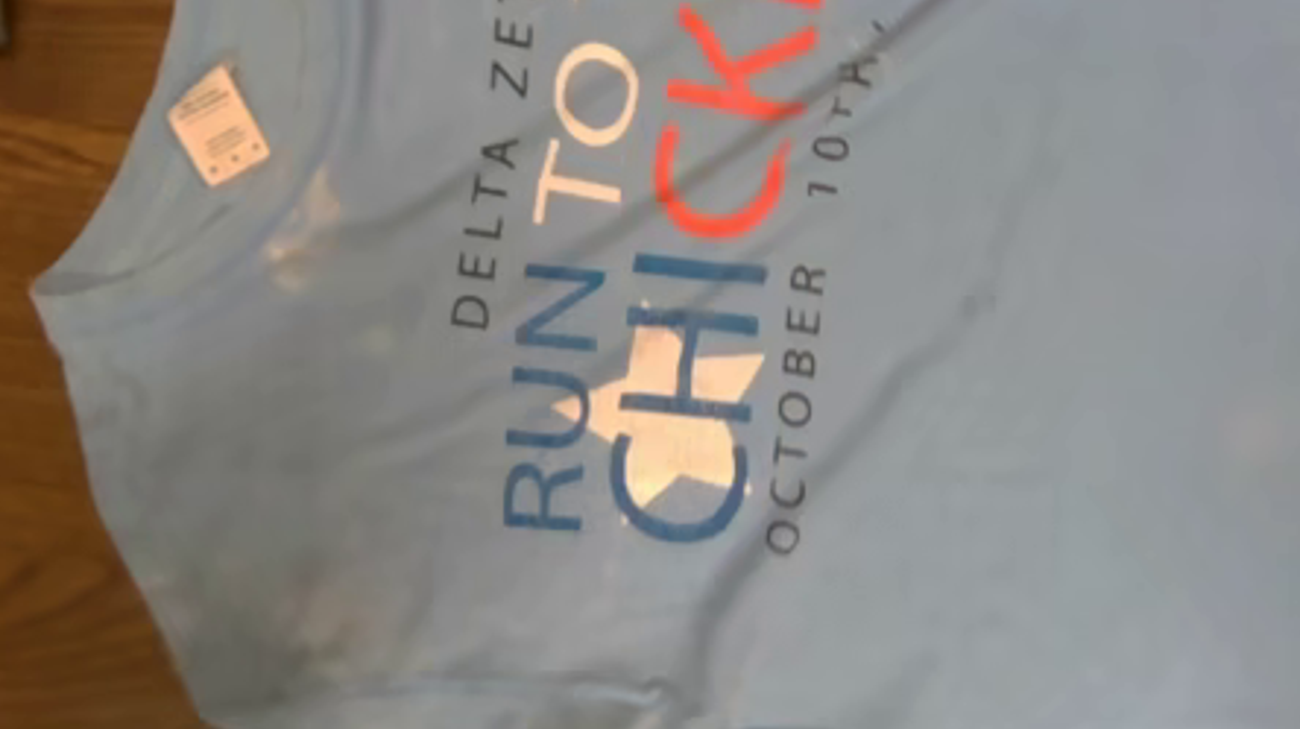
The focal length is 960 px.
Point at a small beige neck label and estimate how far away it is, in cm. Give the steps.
Location: (218, 130)
Opposite edges: (197, 89), (238, 173)
Apparent size = √((238 − 197)² + (173 − 89)²) = 93 px
Physical size ≈ 3.3 cm
Distance from the camera = focal length × physical size ÷ apparent size = 960 × 3.3 ÷ 93 = 34.1 cm
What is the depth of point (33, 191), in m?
0.342
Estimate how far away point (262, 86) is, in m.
0.346
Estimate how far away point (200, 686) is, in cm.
37.3
